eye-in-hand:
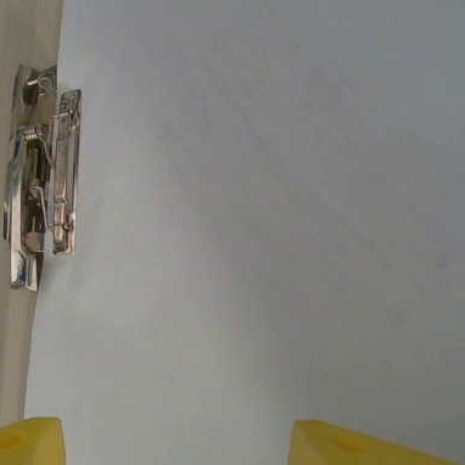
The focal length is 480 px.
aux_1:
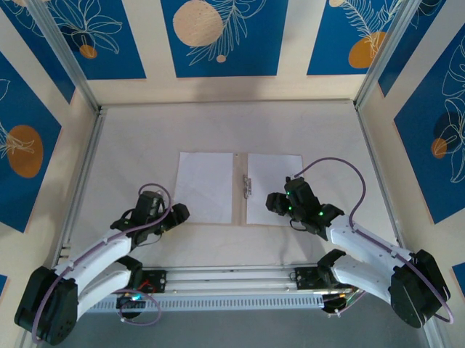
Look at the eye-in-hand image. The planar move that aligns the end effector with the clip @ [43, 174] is 0.06 m to the left and 0.02 m up.
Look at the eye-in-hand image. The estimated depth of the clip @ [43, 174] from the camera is 0.21 m.
